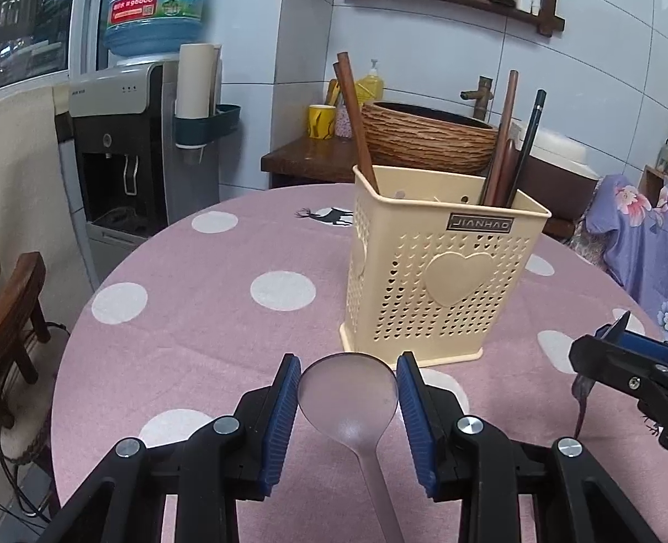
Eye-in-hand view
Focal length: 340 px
Measured from the camera, the closer of the spot at (x=329, y=320) and the spot at (x=512, y=423) is the spot at (x=512, y=423).
Measured from the camera, the closer of the spot at (x=148, y=147) and the spot at (x=254, y=474) is the spot at (x=254, y=474).
Measured from the camera, the closer of the spot at (x=276, y=209) and the spot at (x=453, y=207) is the spot at (x=453, y=207).
Measured in 3D, the distance from the spot at (x=254, y=474) to the spot at (x=276, y=209) is 48.8cm.
From the lens, the spot at (x=477, y=293) is about 24.4cm away.
